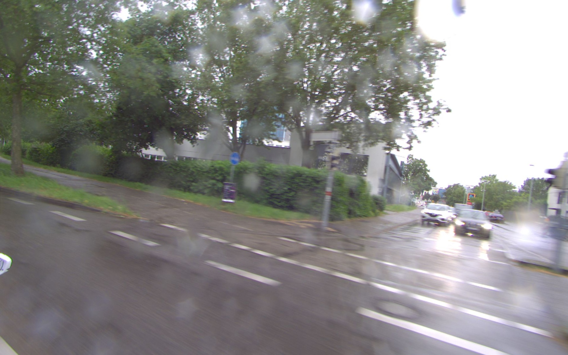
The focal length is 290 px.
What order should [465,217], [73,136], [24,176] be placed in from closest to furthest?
[24,176]
[465,217]
[73,136]

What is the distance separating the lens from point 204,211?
12.2 meters

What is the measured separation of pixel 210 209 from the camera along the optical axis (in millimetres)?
13143

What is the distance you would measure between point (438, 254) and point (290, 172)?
8080 mm

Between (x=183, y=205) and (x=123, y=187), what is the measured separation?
736 cm

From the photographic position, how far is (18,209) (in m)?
7.81

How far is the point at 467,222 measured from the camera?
1623 cm

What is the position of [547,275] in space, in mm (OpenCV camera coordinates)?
(7008, 2320, 7812)

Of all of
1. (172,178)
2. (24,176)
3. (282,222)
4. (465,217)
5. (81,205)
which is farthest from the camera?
(172,178)

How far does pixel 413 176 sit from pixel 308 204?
6324 centimetres

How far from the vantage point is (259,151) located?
37574 mm

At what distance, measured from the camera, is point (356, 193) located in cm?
1737

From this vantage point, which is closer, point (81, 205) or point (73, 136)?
point (81, 205)

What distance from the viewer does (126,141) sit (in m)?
21.4

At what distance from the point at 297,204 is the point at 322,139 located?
4.17m

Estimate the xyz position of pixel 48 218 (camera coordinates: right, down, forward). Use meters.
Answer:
(-5.90, 0.78, 7.27)

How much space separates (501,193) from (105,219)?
298 feet

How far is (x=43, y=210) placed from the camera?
8.14 m

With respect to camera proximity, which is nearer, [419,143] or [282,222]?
[282,222]

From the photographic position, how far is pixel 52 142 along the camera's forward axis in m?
33.1

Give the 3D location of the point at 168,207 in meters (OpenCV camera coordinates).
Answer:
(-4.78, 0.88, 11.96)

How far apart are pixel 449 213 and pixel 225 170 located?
17410 millimetres

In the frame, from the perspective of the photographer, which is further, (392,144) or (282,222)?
(392,144)
